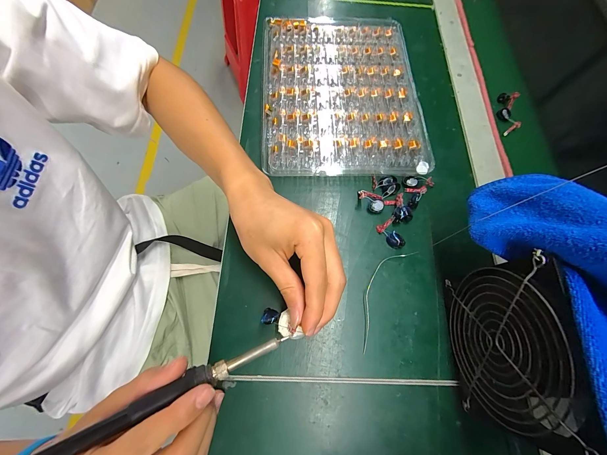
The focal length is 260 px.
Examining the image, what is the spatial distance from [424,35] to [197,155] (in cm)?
41.1

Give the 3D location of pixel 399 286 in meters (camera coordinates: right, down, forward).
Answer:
(0.102, 0.063, 0.272)

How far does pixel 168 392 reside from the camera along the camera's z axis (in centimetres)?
18.2

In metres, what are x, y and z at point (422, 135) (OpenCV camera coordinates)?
(0.147, -0.114, 0.317)

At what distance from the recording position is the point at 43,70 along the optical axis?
0.715ft

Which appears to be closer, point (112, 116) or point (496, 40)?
point (112, 116)

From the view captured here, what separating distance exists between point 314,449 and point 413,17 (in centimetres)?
62.6

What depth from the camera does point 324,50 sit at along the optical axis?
353 mm

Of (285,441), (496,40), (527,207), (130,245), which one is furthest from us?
(496,40)

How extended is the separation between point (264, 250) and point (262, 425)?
6.03 inches

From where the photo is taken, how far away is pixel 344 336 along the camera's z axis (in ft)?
0.825

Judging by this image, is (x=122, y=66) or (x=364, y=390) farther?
(x=122, y=66)

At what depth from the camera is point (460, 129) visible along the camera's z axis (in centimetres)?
35.4

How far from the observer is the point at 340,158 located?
0.994ft

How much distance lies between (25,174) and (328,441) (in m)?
0.368

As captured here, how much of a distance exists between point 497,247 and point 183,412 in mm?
254

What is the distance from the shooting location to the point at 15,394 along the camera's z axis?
30.5 cm

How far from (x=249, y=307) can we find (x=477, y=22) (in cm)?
70.3

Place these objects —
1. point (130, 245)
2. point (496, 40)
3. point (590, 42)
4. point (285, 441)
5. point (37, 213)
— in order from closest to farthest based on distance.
point (285, 441), point (37, 213), point (130, 245), point (496, 40), point (590, 42)

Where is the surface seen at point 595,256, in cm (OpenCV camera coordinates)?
(16.5, 1.6, 14.4)

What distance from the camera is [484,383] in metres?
0.209

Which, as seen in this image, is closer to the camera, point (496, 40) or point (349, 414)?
point (349, 414)

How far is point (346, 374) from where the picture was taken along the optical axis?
0.786 feet
